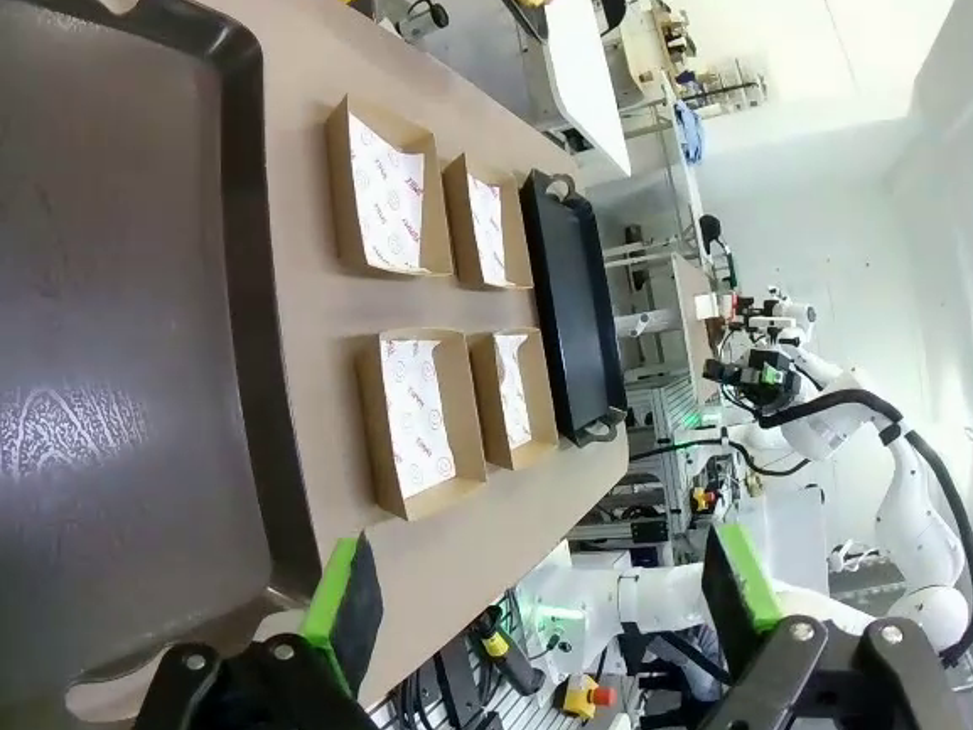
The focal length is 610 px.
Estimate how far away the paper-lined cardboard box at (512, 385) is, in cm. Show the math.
True size ≈ 15.0 cm
Edges: (503, 330), (525, 465)
Apparent size = √((525 − 503)² + (465 − 330)²) = 137 px
Distance = focal length × true size / apparent size = 610 × 15.0 / 137 = 66.8 cm
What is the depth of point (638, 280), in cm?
392.2
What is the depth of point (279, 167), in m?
0.400
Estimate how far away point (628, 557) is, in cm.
241.5
